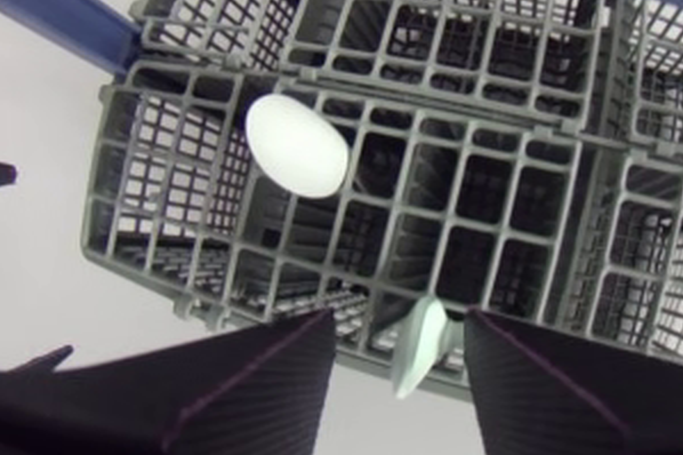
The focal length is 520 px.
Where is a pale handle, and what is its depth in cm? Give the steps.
Location: (426, 348)
Edge pixels: (392, 372), (448, 315)
Size in pixels = √((448 - 392)² + (372 - 315)²) = 80 px
Actual size ≈ 1.9 cm
Depth = focal length × actual size / size in pixels = 520 × 1.9 / 80 = 12.3 cm
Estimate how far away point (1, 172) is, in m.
0.127
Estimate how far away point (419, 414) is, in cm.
24.4
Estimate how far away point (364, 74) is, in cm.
14.7
